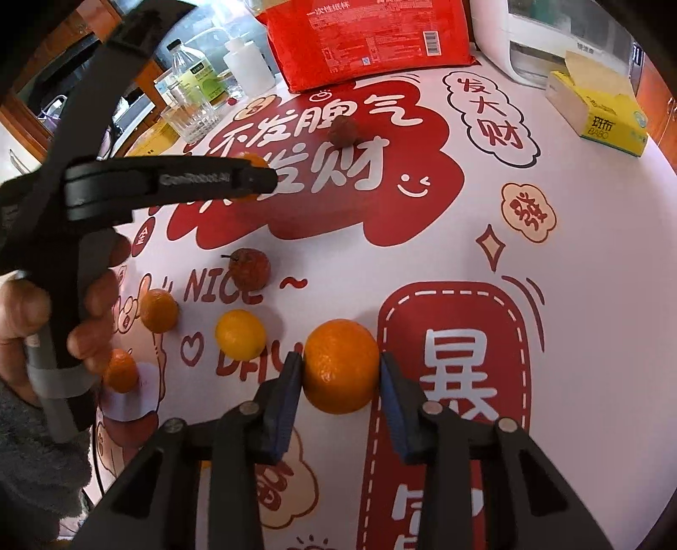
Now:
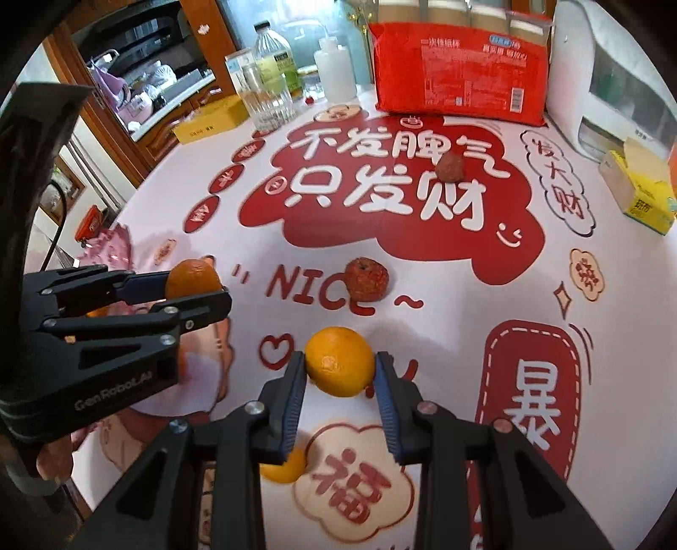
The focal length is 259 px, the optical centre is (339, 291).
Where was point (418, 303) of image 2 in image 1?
[302, 282]
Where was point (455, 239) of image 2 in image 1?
[346, 205]
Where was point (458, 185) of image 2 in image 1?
[357, 146]
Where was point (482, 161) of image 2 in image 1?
[391, 114]
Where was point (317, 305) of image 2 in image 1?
[218, 301]
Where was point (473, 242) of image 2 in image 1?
[367, 203]
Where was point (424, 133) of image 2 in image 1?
[331, 103]
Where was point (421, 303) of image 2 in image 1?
[305, 281]
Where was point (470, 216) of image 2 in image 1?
[366, 176]
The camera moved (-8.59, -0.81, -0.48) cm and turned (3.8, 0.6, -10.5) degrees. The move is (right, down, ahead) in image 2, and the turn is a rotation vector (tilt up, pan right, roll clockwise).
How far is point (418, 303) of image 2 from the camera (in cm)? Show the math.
Same point in image 1: (302, 282)
Lens distortion: small
With the camera's turn undone = (302, 282) rotated by (-3.8, -0.6, 10.5) degrees = (300, 292)
Shift in x = 300 - 418 = -118 px
Pixels from centre = 300 - 339 = -39 px
Depth = (focal length × move right - pixels from centre × move ahead) / shift = (259 × (-8.59) - (-39) × (-0.48)) / (-118) = (-2224.81 - 18.72) / (-118) = -2243.53 / (-118) = 19.0 cm
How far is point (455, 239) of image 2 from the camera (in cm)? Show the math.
Same point in image 1: (346, 205)
Lens distortion: too large to triangulate
Estimated depth ≈ 20.5 cm
